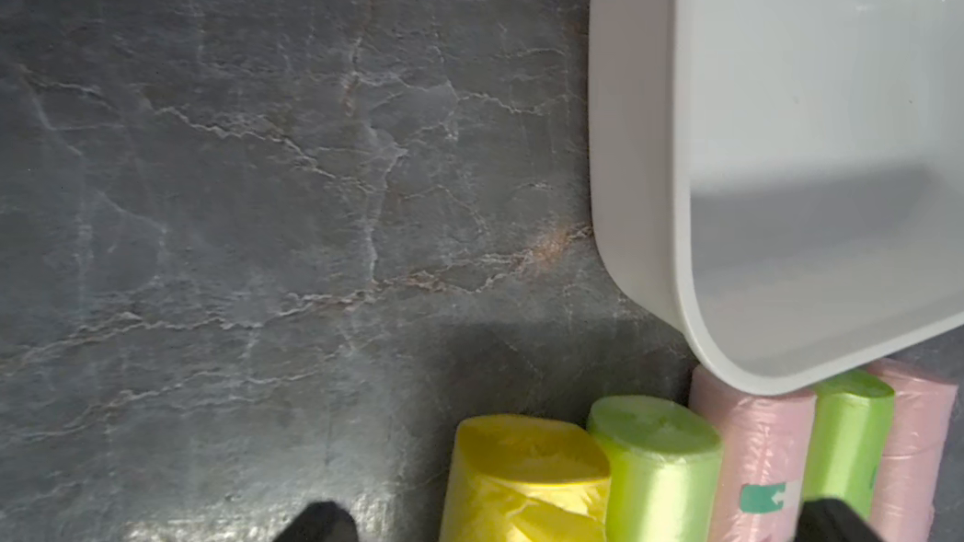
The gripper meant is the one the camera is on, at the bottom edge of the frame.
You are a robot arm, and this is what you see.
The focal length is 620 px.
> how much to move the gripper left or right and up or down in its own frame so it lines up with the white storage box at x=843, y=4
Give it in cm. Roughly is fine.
Right 13 cm and up 3 cm.
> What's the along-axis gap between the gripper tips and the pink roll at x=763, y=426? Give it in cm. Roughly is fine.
~11 cm.
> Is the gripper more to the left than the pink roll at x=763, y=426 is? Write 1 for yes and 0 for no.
1
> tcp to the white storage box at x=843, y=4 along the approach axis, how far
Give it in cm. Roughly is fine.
~23 cm.
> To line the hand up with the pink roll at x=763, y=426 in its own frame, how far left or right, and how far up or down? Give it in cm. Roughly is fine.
Right 7 cm and down 9 cm.
